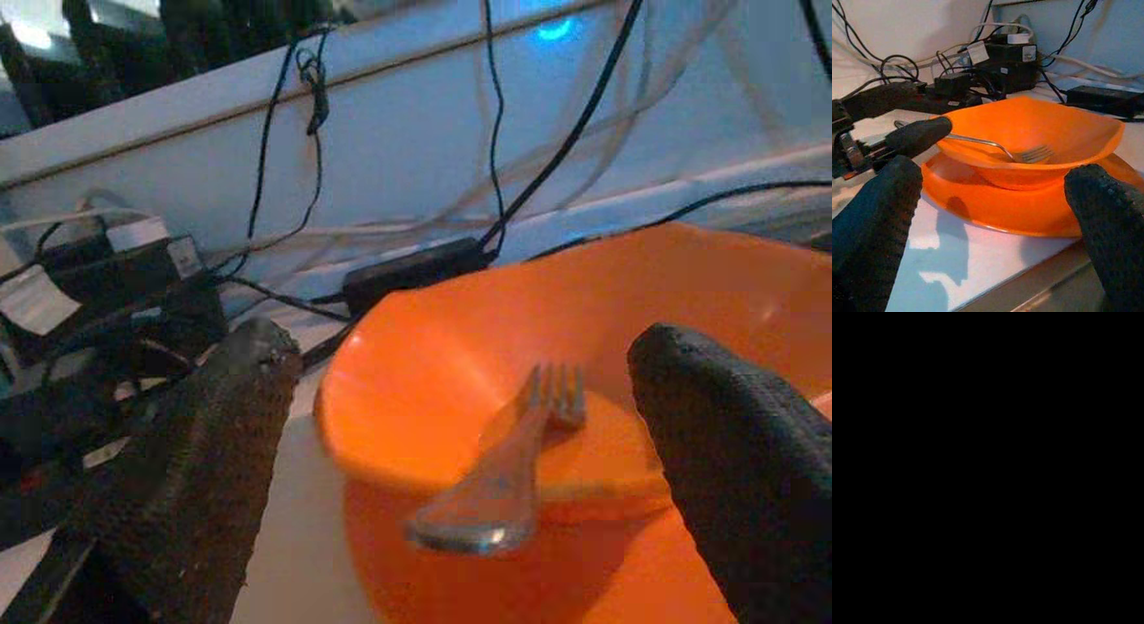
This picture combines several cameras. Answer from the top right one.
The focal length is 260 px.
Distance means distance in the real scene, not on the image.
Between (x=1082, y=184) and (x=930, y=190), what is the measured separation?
0.638ft

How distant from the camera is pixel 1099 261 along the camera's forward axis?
0.080 meters

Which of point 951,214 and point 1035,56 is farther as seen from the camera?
point 1035,56

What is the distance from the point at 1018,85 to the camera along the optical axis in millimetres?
623

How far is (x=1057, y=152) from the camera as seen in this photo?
30.9 centimetres

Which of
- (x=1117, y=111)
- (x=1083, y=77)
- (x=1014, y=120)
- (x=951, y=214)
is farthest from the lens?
(x=1083, y=77)

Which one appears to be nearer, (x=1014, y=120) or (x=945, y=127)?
(x=945, y=127)

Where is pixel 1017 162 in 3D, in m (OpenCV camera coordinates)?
(0.034, 0.007, 0.309)

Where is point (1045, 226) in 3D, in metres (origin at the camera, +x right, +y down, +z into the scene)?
(0.047, 0.059, 0.219)

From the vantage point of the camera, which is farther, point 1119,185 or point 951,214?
point 951,214

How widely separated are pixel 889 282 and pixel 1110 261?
6.2 cm

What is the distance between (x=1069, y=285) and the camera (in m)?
0.178

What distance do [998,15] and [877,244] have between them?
0.817m

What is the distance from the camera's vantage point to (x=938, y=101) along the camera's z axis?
521 mm

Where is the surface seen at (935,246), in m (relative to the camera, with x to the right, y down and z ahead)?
(-0.044, 0.075, 0.215)

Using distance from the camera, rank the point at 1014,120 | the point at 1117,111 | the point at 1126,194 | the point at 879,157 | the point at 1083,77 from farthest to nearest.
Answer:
the point at 1083,77 > the point at 1117,111 > the point at 1014,120 > the point at 879,157 > the point at 1126,194

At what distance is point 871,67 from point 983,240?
601 mm

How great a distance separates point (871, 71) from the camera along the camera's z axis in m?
0.651

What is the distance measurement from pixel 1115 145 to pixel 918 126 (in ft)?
0.560

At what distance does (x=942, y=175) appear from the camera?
287mm

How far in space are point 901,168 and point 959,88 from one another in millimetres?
441

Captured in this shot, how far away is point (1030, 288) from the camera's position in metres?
0.175

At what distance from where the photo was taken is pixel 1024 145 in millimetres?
340
